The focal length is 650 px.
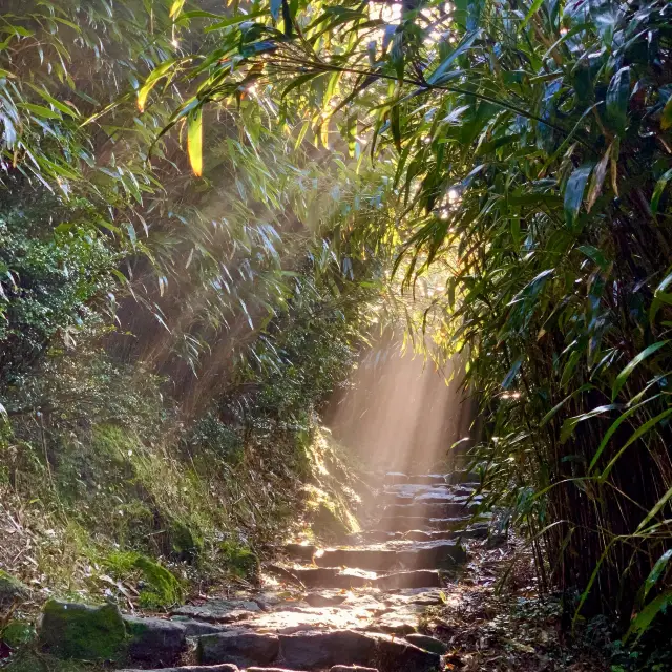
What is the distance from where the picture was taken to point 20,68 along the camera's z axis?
2502 mm

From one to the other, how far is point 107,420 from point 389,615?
1.88 meters

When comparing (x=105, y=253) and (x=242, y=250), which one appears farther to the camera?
(x=242, y=250)

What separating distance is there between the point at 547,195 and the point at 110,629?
2131 mm

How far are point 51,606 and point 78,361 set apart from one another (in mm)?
1351

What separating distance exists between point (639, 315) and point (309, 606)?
2.82 meters

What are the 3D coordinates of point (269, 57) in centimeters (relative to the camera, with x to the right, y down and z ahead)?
(-12, -52, 120)

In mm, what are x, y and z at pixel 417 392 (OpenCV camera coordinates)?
(1851, 1278, 14672)

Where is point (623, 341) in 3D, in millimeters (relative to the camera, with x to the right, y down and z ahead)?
(636, 13, 1428)

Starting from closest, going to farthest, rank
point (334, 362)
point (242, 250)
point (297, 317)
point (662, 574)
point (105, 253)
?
point (662, 574)
point (105, 253)
point (242, 250)
point (297, 317)
point (334, 362)

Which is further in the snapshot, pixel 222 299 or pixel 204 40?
pixel 222 299

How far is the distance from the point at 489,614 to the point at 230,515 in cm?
248

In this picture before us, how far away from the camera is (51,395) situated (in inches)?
123

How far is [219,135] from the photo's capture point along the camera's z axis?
319 cm

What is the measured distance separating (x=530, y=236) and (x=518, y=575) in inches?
86.1

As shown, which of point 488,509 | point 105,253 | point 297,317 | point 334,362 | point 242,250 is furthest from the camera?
point 334,362

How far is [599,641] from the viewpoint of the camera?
201cm

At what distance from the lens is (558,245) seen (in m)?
1.35

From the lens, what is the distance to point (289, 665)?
2.50 m

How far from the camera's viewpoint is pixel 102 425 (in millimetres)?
3701

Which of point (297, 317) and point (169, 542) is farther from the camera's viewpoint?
point (297, 317)

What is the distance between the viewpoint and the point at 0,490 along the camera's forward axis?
2.82 m

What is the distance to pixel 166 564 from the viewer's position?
11.8ft
